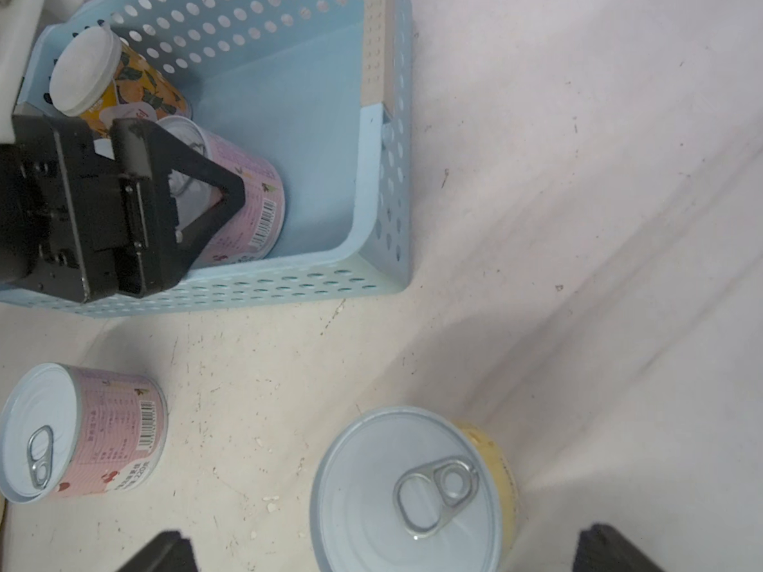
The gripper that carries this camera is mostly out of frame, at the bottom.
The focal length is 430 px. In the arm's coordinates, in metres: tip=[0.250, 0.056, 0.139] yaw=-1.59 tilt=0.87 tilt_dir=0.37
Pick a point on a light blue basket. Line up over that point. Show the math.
Light blue basket: pixel (273, 17)
Where the gripper would land: (462, 517)
Gap right in the image ≈ -0.125 m
Gap up in the image ≈ 0.300 m
Image right, in the arm's axes = (cos(yaw), sin(yaw)) = (cos(-1.59), sin(-1.59)) = (-0.019, -1.000)
Image up, in the arm's axes = (-sin(yaw), cos(yaw)) = (1.000, -0.019)
Move = gap right × image right + gap up × image up = -0.125 × (-0.019, -1.000) + 0.300 × (1.000, -0.019) = (0.302, 0.119) m
Target = tip + move = (0.250, 0.056) + (0.302, 0.119) = (0.552, 0.175) m
Distance to move = √(0.302² + 0.119²) = 0.325 m
Already lined up (within 0.02 m)? 0.325 ≥ 0.02, so no
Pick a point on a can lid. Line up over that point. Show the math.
Can lid: pixel (406, 518)
Where the gripper would land: (462, 517)
Gap right in the image ≈ -0.021 m
Gap up in the image ≈ -0.001 m
Image right, in the arm's axes = (cos(yaw), sin(yaw)) = (cos(-1.59), sin(-1.59)) = (-0.019, -1.000)
Image up, in the arm's axes = (-sin(yaw), cos(yaw)) = (1.000, -0.019)
Move = gap right × image right + gap up × image up = -0.021 × (-0.019, -1.000) + (-0.001) × (1.000, -0.019) = (-0.001, 0.021) m
Target = tip + move = (0.250, 0.056) + (-0.001, 0.021) = (0.249, 0.077) m
Distance to move = √((-0.001)² + 0.021²) = 0.021 m
Already lined up (within 0.02 m)? 0.021 ≥ 0.02, so no
